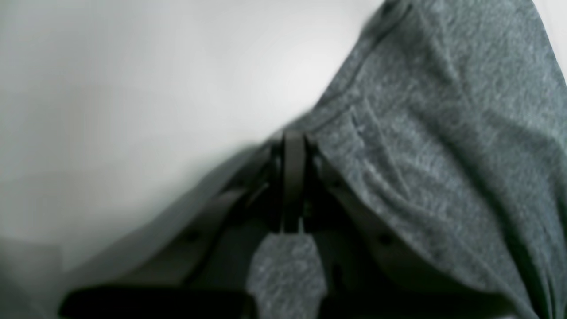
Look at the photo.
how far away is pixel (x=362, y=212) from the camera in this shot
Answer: Around 0.07 m.
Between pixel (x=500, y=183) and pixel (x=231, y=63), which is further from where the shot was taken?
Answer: Pixel (x=500, y=183).
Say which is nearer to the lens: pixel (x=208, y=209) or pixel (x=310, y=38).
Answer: Pixel (x=208, y=209).
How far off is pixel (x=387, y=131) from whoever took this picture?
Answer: Around 0.15 m.
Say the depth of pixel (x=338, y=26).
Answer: Around 0.14 m.
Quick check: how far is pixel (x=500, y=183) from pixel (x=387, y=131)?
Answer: Around 0.12 m.
